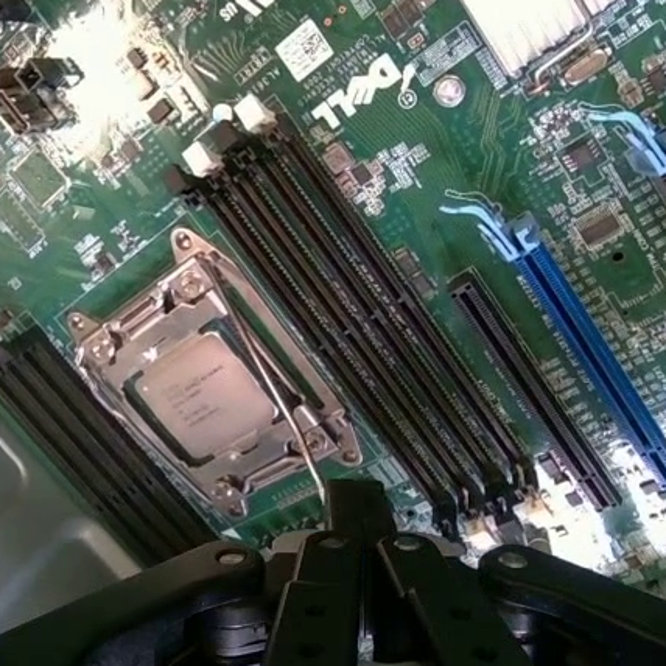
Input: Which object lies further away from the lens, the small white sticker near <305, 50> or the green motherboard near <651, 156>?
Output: the small white sticker
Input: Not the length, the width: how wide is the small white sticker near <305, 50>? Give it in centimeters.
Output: approx. 1.2 cm
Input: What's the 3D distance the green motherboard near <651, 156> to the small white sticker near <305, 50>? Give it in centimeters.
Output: approx. 9.3 cm
